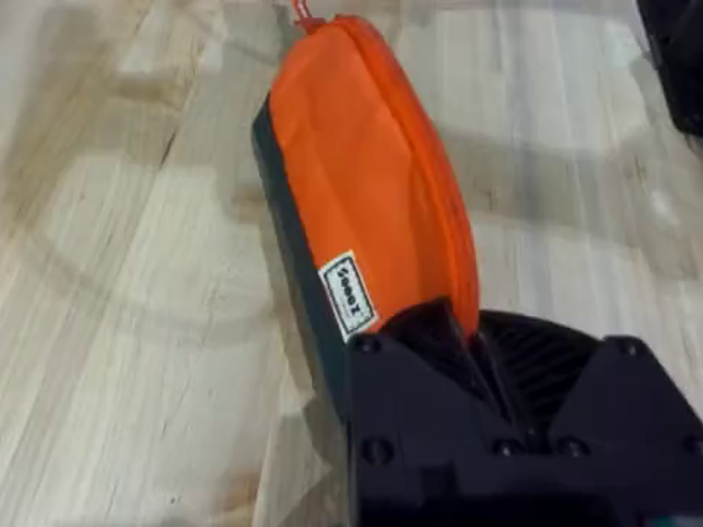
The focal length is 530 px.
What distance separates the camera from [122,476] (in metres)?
0.232

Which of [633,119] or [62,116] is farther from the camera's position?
[633,119]

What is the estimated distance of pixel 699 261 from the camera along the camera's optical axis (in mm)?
370

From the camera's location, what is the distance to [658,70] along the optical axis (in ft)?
1.569

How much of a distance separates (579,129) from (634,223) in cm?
8.7

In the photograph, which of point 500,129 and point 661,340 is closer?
point 661,340

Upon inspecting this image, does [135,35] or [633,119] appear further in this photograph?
[633,119]

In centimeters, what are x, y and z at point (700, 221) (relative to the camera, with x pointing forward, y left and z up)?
(39.0, -25.3, 3.0)

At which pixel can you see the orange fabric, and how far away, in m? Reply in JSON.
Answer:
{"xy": [369, 176], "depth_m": 0.227}

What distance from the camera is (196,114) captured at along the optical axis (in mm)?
343

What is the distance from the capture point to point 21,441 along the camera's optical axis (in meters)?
0.230

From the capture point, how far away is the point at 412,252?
0.694 feet

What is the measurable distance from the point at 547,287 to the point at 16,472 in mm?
295

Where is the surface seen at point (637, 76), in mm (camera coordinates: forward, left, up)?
(468, -248, 162)

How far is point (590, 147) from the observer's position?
1.337 ft

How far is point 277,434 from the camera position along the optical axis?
25.5 centimetres

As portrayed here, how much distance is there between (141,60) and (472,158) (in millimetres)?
234

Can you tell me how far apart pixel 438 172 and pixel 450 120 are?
0.196 meters
